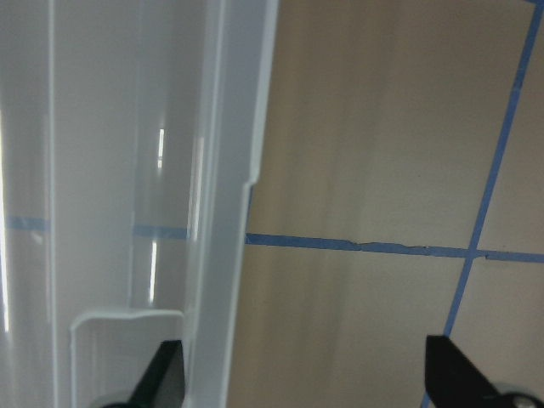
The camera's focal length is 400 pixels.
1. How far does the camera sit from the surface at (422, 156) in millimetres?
About 358 mm.
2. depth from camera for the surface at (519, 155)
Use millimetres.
About 381 mm.
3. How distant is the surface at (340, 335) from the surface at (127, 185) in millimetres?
About 247 mm.
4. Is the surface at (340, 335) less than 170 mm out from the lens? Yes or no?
No.
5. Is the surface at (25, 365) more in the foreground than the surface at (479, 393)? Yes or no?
No.
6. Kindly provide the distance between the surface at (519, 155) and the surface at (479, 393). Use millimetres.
About 341 mm.
